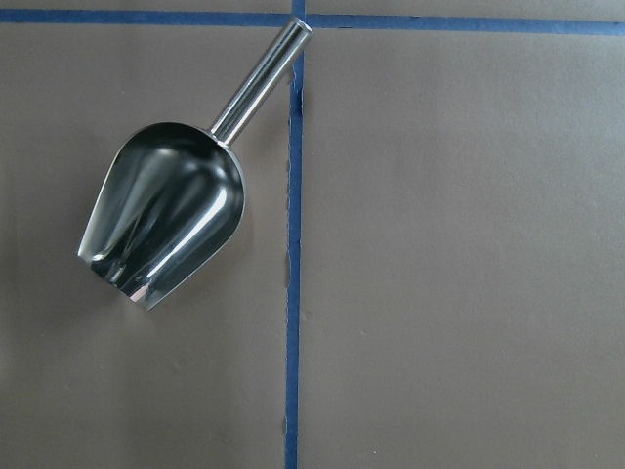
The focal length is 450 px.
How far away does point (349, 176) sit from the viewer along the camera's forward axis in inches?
13.97

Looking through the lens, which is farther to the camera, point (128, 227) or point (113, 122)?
point (113, 122)

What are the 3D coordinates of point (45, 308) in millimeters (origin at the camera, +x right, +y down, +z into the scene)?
(-214, 60, 360)

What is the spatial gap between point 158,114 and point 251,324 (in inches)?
7.09

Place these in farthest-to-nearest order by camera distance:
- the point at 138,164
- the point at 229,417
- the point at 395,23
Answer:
the point at 229,417, the point at 395,23, the point at 138,164

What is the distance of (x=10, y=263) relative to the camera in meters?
0.357

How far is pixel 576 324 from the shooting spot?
1.205 ft

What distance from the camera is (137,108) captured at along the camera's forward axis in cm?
34.9

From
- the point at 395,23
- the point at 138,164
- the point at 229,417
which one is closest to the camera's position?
the point at 138,164

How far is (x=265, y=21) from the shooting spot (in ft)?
1.130

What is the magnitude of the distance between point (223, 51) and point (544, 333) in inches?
13.38

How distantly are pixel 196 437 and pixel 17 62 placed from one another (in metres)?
0.327

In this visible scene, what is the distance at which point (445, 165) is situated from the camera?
355 mm

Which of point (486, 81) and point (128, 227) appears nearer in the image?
point (128, 227)

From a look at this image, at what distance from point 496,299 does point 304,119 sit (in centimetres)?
21.0

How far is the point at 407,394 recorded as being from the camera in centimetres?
37.0

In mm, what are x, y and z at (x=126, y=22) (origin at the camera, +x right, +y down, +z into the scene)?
(-143, -160, 343)

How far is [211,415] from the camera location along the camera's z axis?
0.369 metres

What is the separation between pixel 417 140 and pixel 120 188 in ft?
0.736

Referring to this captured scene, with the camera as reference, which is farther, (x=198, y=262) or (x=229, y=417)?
(x=229, y=417)

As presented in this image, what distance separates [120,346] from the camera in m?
0.363

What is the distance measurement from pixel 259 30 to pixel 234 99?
7.8 cm

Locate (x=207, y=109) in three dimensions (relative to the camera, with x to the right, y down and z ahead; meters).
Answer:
(-0.082, -0.095, 0.350)
